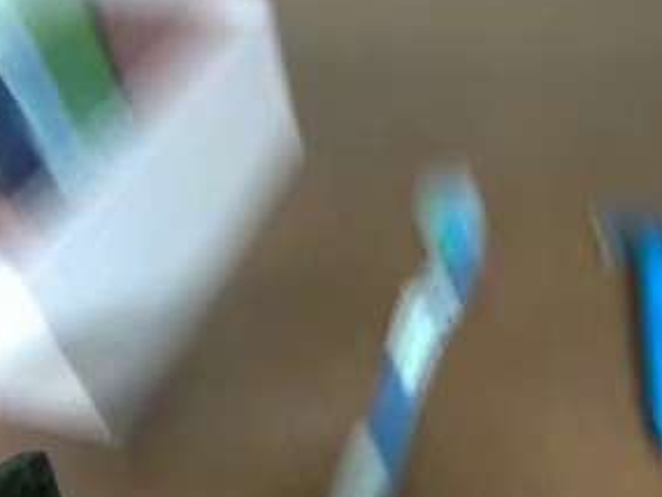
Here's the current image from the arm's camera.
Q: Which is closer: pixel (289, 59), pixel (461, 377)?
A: Pixel (461, 377) is the nearer one.
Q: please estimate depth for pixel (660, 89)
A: About 0.410 m from the camera.
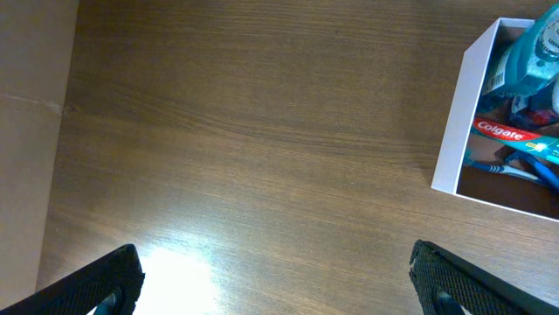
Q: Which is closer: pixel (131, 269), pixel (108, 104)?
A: Pixel (131, 269) is the nearer one.
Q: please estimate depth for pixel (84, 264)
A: About 0.549 m from the camera.
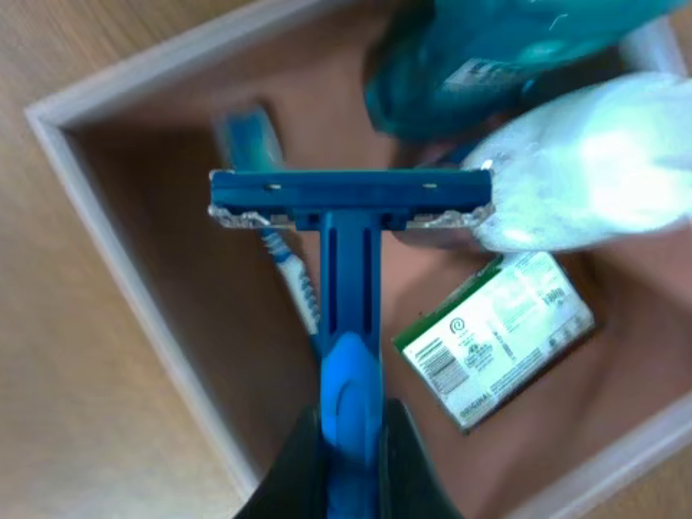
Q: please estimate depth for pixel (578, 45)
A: About 0.129 m from the camera.
